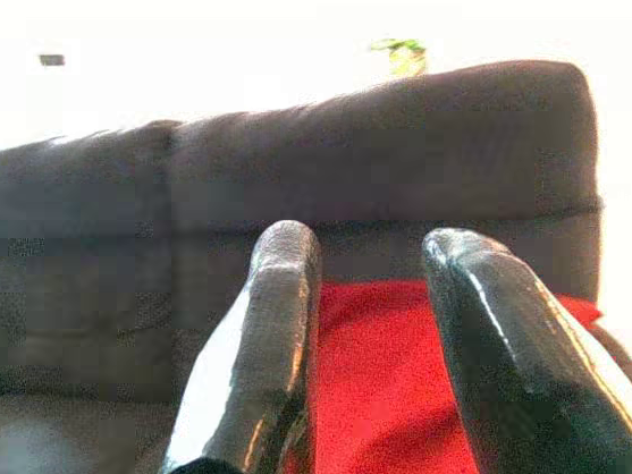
### What's nearer the camera in this picture, pixel column 185, row 121 or pixel column 516, row 312?
[1] pixel column 516, row 312 [2] pixel column 185, row 121
1

### Give me the range from the camera to pixel column 581, row 287.
[1] 588mm [2] 1164mm [3] 297mm [4] 2303mm
1

### So how far away from us is pixel column 364, row 89 in this picture?
[1] 994mm [2] 673mm [3] 456mm [4] 309mm
2

### Range to pixel column 87, row 296?
[1] 875mm [2] 450mm
1

### Pixel column 70, row 245 — depth?
[1] 559mm [2] 348mm [3] 900mm
3

### what is distance of pixel column 103, row 264 to the camera
[1] 874mm [2] 1274mm
1

### How far are pixel column 364, row 89 and pixel column 516, row 312 from each other?
[1] 456mm [2] 653mm [3] 318mm
2

